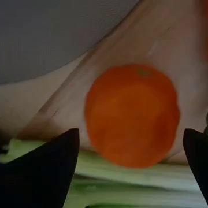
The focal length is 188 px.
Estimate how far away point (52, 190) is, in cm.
7.1
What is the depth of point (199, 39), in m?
0.148
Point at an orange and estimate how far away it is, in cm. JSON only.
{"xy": [132, 113], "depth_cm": 11.6}
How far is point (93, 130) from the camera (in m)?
0.123
